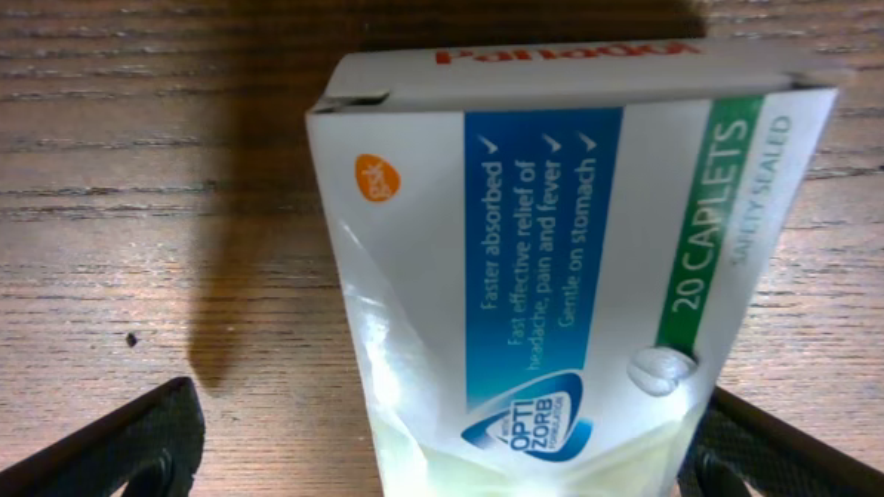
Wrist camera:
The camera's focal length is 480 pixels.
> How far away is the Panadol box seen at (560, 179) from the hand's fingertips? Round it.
6 cm.
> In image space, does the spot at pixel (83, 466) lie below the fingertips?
Yes.
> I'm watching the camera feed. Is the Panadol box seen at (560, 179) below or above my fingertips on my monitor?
Above.
